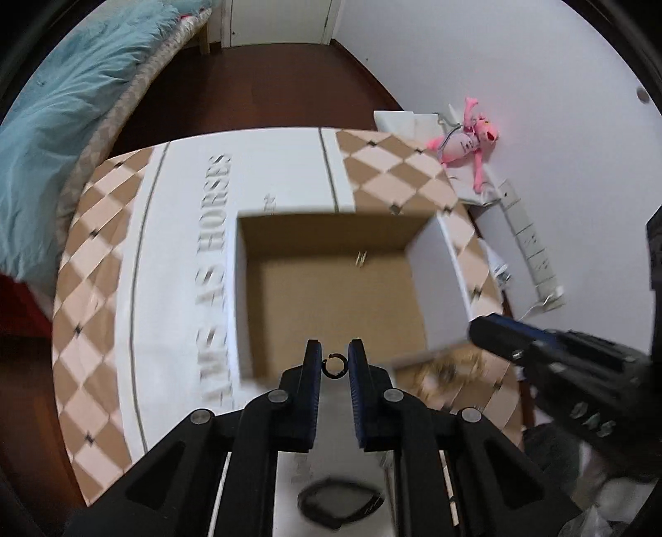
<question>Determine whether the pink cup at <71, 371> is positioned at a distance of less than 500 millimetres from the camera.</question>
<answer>This image doesn't seem to have a pink cup in it.</answer>
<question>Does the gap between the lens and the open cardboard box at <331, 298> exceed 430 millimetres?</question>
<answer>no</answer>
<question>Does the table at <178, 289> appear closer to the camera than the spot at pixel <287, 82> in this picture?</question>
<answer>yes</answer>
